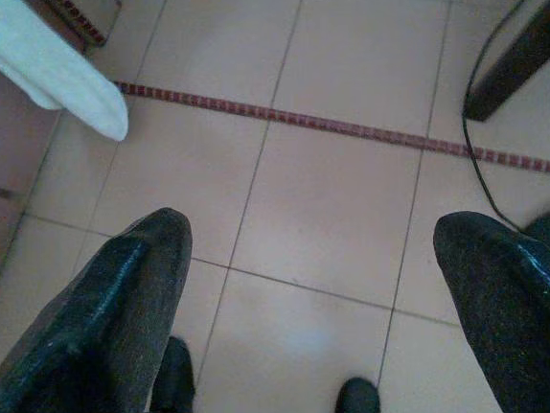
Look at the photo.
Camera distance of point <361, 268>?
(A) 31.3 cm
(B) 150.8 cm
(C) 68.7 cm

(C)

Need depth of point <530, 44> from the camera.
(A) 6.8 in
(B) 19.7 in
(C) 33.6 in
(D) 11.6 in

(B)

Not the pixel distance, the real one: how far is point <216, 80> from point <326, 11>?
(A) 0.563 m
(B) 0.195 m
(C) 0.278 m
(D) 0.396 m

(C)

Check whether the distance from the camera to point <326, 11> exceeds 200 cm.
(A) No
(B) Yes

(A)

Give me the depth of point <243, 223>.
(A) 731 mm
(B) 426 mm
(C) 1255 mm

(A)

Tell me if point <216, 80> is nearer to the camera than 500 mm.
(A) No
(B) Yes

(A)

